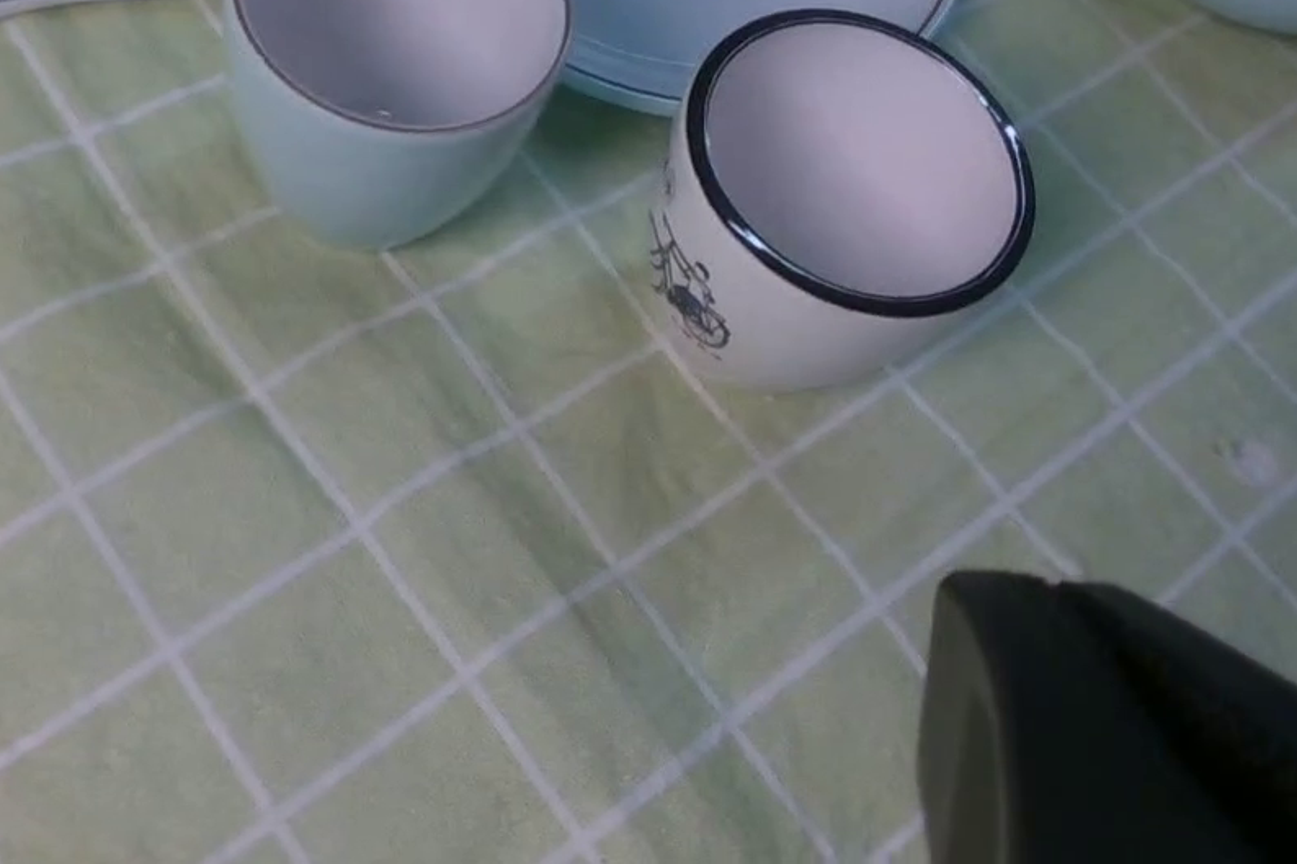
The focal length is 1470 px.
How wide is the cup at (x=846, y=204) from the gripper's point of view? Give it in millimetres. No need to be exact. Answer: 75 millimetres
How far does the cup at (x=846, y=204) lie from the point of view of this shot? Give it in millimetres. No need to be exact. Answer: 344 millimetres
